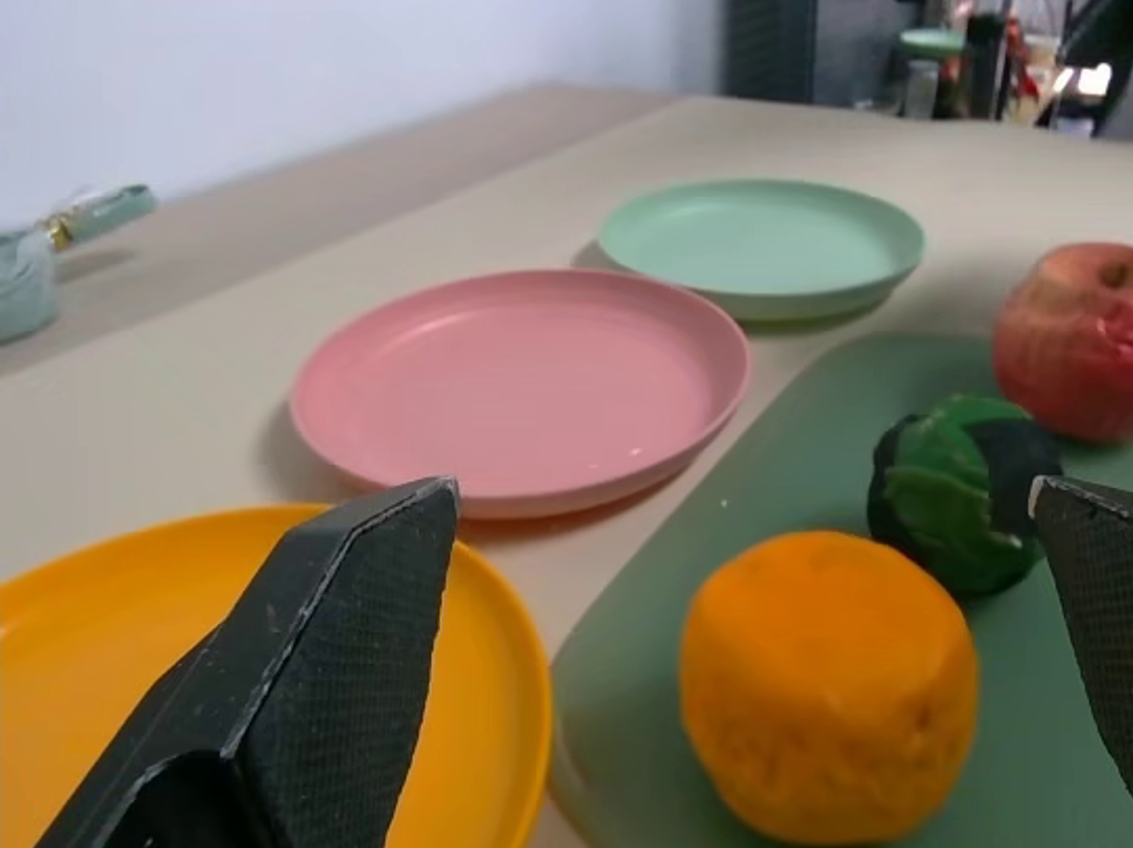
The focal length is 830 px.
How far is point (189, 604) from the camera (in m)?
0.26
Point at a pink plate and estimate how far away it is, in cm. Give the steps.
Pixel: (560, 390)
Edges: (292, 412), (745, 377)
Apparent span = sqrt((745 - 292)^2 + (412 - 377)^2) = 454 px
True span: about 18.4 cm
Depth = focal length * true span / apparent span = 830 * 18.4 / 454 = 33.6 cm
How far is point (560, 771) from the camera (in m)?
0.21
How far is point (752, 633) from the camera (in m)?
0.18
